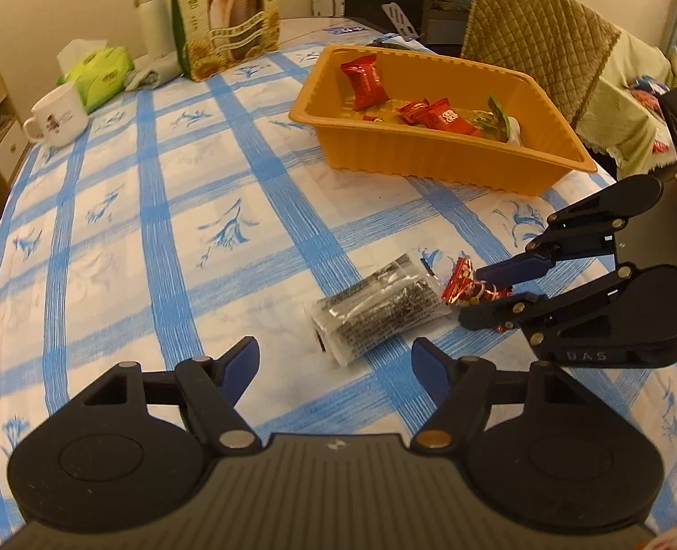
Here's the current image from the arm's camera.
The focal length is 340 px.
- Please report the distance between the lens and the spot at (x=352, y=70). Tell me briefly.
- 33.9 centimeters.
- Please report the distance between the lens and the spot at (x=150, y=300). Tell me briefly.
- 22.4 centimeters.
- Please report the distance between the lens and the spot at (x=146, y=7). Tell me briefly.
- 43.0 centimeters.
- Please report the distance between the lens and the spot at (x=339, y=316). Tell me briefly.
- 19.8 centimeters.
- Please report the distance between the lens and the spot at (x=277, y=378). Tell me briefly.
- 19.5 centimeters.
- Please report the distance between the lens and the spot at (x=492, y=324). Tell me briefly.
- 18.8 centimeters.
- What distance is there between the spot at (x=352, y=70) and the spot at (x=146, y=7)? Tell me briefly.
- My estimate is 51.0 centimeters.
